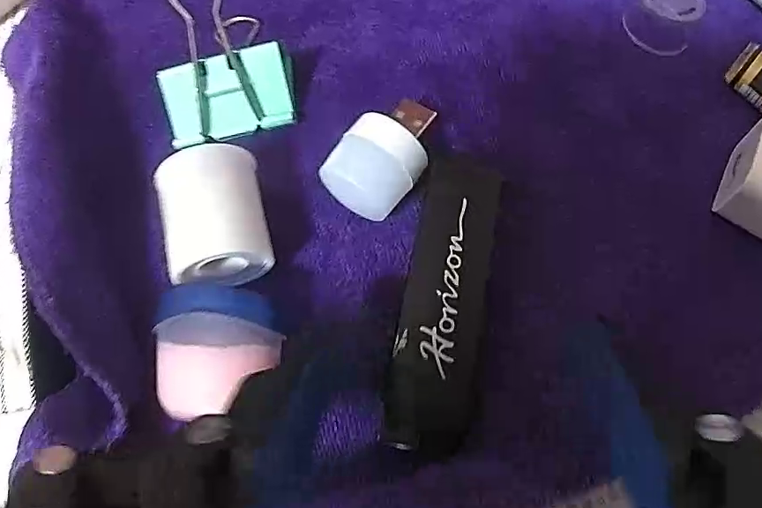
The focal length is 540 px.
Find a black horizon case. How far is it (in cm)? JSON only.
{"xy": [444, 305], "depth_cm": 13.2}
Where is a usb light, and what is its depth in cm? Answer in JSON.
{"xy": [377, 164], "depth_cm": 13.9}
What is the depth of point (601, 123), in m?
0.169
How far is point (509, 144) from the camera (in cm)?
16.5
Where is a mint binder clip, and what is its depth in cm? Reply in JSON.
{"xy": [227, 93], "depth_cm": 15.6}
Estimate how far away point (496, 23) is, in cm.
18.5
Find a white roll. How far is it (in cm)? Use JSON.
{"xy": [214, 217], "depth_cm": 12.6}
